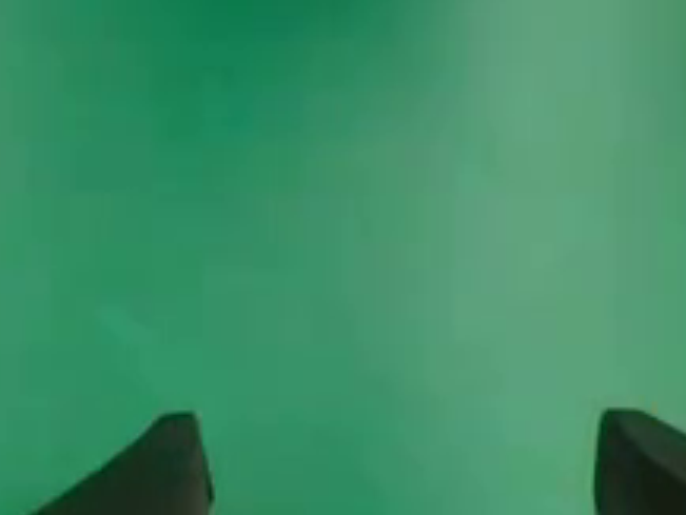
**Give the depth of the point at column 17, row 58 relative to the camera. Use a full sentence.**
The distance from the camera to the point at column 17, row 58 is 30.0 cm.

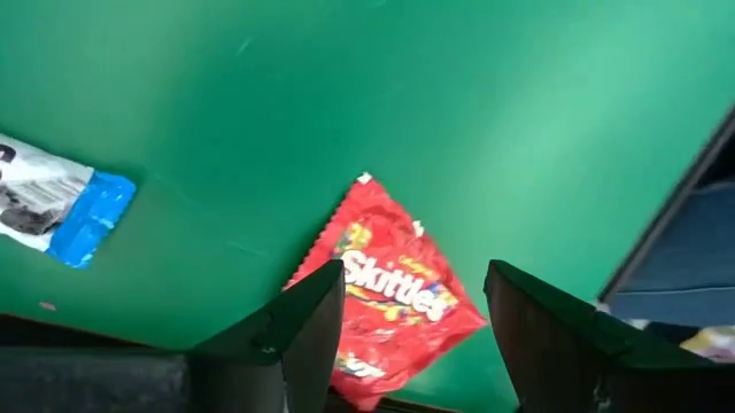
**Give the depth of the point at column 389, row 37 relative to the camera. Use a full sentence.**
The distance from the camera to the point at column 389, row 37 is 14.3 cm.

